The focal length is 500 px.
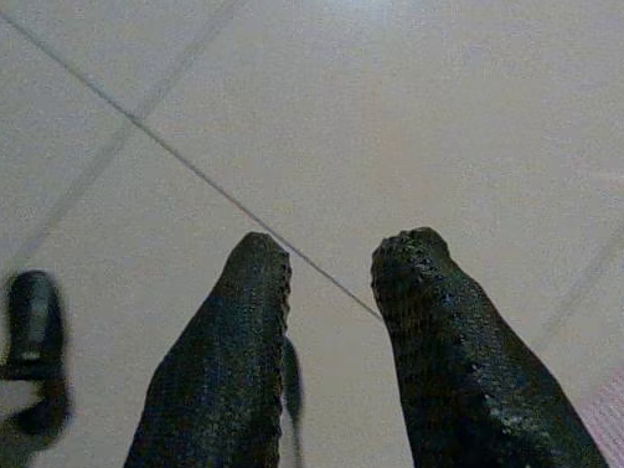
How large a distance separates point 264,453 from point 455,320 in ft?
0.103

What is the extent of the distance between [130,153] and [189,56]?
15.3 centimetres

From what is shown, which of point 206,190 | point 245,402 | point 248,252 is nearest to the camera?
point 245,402

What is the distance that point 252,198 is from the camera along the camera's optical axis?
65.2 cm

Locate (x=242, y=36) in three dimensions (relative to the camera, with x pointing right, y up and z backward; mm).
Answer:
(-94, 268, -664)

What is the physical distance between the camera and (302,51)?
66.3 cm

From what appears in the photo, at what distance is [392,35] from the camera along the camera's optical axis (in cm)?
66.5

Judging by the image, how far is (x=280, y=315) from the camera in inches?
3.07

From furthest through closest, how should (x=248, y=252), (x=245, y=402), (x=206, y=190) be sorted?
(x=206, y=190) > (x=248, y=252) > (x=245, y=402)

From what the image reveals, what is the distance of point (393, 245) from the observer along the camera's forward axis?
9.6 cm

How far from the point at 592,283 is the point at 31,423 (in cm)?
73.7

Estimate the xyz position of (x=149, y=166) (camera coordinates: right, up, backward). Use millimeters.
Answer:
(-215, 89, -653)

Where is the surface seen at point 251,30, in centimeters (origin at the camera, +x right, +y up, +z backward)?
(-8.3, 27.6, -66.4)

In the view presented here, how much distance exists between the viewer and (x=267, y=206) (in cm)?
65.2

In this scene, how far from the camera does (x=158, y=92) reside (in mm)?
661

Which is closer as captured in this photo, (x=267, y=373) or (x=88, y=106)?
(x=267, y=373)

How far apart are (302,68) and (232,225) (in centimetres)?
22.9

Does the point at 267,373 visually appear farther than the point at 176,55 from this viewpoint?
No

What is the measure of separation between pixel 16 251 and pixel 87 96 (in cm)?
22.7

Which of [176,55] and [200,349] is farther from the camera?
[176,55]

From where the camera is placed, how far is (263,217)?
0.650 m

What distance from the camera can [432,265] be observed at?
82mm

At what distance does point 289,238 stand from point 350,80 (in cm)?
22.8
